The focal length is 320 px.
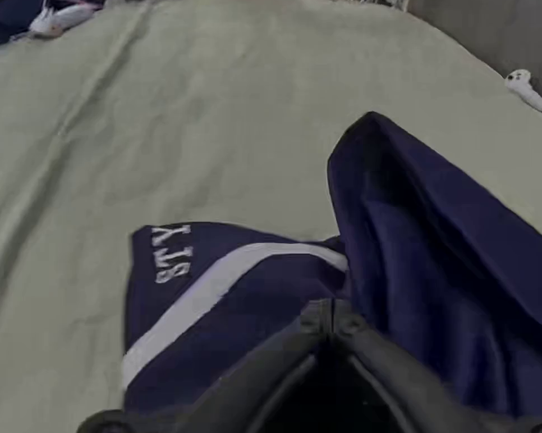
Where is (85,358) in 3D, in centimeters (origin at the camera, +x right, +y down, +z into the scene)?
(-10.7, 8.1, 15.3)

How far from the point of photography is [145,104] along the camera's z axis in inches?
12.23

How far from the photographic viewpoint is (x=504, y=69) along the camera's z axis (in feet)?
1.906

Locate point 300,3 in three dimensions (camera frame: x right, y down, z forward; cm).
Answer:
(5.6, -55.3, 70.8)

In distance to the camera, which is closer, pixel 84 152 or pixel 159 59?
pixel 84 152

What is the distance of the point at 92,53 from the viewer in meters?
0.383

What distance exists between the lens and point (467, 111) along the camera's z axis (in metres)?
0.402

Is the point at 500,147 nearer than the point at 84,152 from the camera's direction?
No

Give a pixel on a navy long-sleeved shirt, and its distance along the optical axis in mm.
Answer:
(469, 264), 139 mm

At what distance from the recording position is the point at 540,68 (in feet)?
1.570

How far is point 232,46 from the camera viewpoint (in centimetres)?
43.2

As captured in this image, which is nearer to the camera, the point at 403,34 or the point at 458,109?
the point at 458,109

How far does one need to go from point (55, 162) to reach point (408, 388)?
0.296 meters

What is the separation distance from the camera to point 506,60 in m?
0.568

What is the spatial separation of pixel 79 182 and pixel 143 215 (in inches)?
2.71

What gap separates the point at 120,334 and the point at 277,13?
0.668 metres

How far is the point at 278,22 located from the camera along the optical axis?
0.550m

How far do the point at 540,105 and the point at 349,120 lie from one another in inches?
19.61
